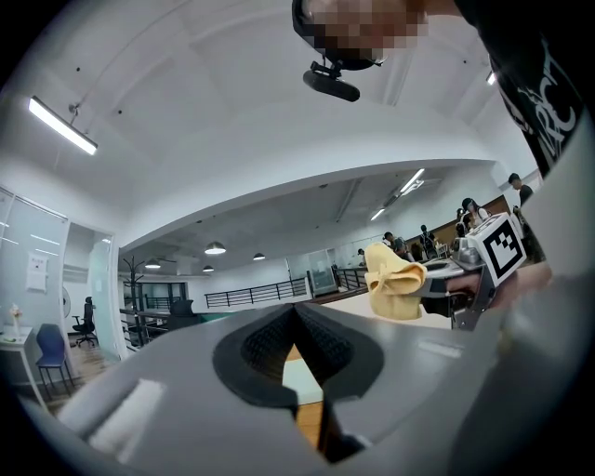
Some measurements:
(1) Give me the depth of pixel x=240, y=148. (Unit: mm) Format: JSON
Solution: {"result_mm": 1651}
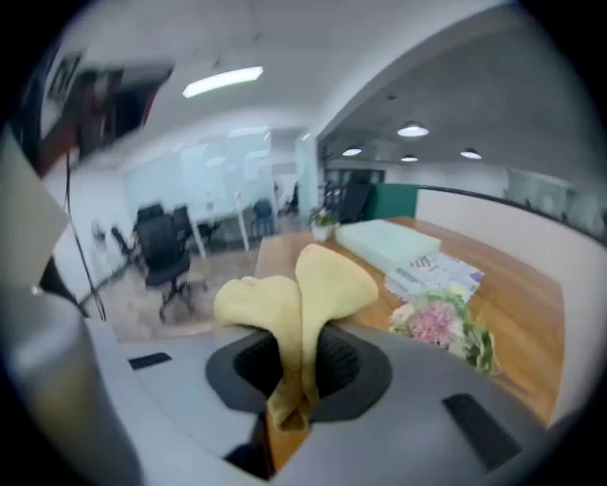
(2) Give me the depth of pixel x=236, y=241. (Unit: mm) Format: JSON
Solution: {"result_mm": 3023}
